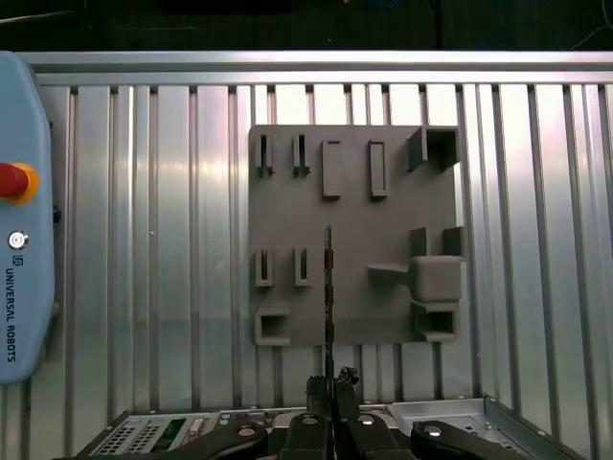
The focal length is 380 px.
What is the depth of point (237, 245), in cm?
37.4
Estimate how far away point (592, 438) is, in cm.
37.8
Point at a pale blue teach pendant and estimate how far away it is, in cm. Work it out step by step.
Position in the image: (20, 220)
Endpoints: (27, 65), (27, 378)
Apparent span = 378 - 65 = 313 px
Physical span ≈ 27.7 cm
Depth = focal length · physical span / apparent span = 380 · 27.7 / 313 = 33.6 cm
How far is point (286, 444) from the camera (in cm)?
10.2
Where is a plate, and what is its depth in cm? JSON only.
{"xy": [364, 201], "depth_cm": 37.8}
